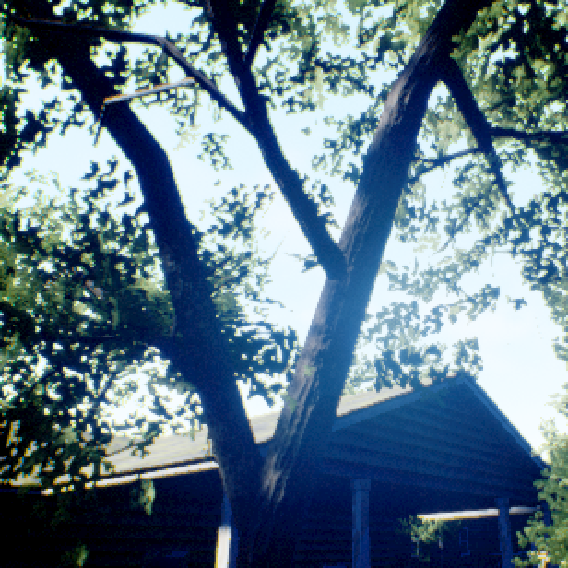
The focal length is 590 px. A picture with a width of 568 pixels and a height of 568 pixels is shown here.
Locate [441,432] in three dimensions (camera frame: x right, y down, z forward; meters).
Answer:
(3.09, 2.91, 11.01)

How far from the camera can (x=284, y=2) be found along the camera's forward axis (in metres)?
3.22

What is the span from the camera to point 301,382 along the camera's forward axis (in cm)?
216

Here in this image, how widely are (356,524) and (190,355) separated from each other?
24.5 feet

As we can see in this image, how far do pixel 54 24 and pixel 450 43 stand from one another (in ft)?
4.63

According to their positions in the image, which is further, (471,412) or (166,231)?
(471,412)

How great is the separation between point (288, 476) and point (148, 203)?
4.09 ft

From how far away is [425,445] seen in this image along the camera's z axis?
10.5 m

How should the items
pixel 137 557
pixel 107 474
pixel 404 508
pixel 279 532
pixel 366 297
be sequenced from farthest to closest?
1. pixel 404 508
2. pixel 137 557
3. pixel 107 474
4. pixel 366 297
5. pixel 279 532

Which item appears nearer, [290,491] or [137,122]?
[290,491]

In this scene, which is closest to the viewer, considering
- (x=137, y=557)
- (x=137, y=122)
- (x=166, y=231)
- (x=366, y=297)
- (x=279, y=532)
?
(x=279, y=532)

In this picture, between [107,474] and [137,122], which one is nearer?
[137,122]

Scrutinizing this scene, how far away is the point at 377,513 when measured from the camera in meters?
16.0

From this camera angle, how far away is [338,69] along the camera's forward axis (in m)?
3.93

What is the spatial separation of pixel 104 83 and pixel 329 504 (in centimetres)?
1205

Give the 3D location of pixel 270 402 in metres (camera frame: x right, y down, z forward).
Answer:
(-0.05, 0.62, 3.07)

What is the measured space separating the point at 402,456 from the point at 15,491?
5908 mm

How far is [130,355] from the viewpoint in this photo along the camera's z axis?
3091mm

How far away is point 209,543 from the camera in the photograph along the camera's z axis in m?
12.7

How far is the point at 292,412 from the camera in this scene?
6.69ft

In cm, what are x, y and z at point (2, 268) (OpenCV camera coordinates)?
(-112, -5, 274)

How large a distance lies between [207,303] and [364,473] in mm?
7469

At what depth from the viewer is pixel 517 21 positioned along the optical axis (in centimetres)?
227
